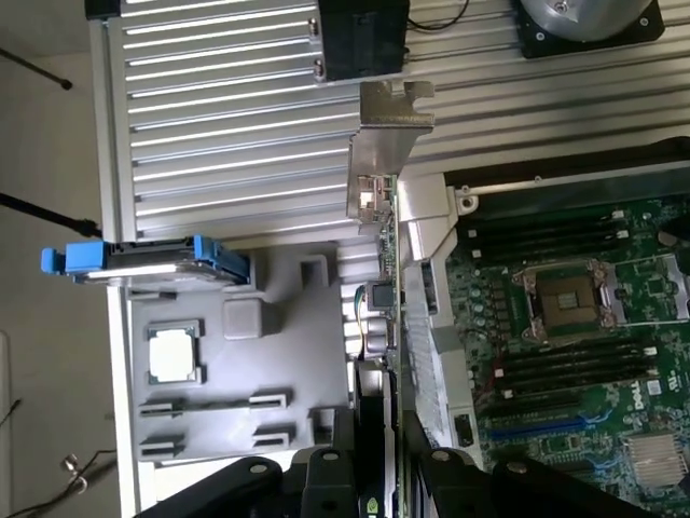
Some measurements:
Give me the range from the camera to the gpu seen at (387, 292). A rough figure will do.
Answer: Maybe 14 centimetres.
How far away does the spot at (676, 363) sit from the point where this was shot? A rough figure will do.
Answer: I'd estimate 41 centimetres.
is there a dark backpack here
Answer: No
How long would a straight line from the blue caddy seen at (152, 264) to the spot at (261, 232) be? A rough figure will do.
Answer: Approximately 17 centimetres.
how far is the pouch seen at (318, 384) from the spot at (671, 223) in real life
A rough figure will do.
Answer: This photo doesn't show any pouch.
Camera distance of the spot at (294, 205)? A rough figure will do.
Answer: Approximately 46 centimetres.
